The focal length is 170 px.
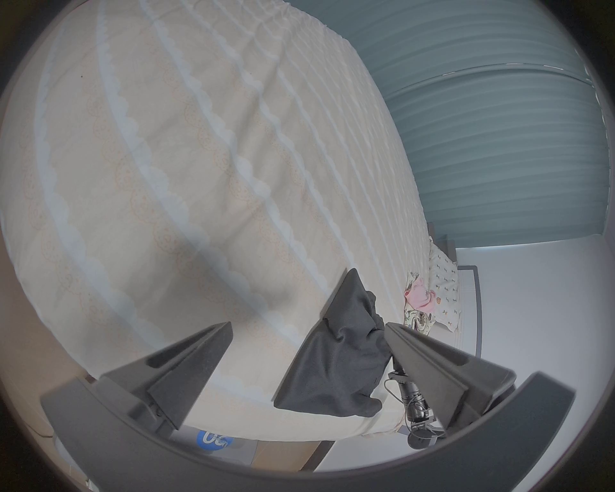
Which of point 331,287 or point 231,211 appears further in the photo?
point 331,287

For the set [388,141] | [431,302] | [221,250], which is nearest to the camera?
[221,250]

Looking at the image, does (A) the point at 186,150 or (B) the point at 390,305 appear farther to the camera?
(B) the point at 390,305

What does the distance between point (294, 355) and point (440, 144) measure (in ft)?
5.431

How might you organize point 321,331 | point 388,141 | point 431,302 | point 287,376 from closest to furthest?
point 287,376 < point 321,331 < point 431,302 < point 388,141

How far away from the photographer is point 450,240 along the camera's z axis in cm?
150.3

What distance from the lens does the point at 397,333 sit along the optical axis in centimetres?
7.3

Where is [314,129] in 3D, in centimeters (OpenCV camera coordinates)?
(1.1, -17.8, 22.1)

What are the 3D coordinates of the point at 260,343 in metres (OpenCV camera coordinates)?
(-0.044, 0.093, 0.142)

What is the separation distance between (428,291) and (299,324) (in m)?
0.627

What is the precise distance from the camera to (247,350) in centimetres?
13.2

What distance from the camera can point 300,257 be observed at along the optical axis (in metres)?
0.188

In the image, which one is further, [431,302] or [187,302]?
[431,302]

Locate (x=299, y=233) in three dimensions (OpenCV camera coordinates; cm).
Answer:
(-0.9, -1.5, 18.8)

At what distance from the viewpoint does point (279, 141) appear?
0.172 m

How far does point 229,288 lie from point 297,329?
3.66 inches

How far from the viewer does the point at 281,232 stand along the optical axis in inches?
6.68

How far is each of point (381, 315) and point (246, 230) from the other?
1.196ft

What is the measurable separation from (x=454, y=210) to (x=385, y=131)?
4.276 feet

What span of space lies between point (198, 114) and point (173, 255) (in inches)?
4.86

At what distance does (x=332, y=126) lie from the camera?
0.861ft

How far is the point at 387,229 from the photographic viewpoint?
416 mm

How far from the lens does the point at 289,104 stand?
186 mm
